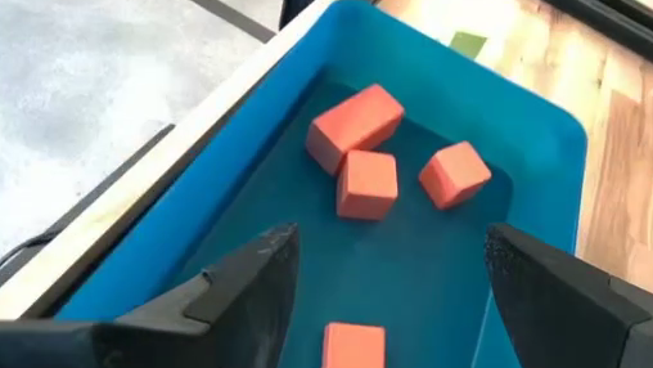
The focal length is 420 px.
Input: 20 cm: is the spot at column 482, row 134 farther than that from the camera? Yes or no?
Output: Yes
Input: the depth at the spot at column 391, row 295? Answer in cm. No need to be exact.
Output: Looks like 24 cm.
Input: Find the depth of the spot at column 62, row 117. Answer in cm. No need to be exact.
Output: 120 cm.
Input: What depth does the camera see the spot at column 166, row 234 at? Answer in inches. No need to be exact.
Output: About 8 in.
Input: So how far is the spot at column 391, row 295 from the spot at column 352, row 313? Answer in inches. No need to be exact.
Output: My estimate is 1 in.
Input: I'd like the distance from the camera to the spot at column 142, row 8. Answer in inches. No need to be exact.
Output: Approximately 57 in.
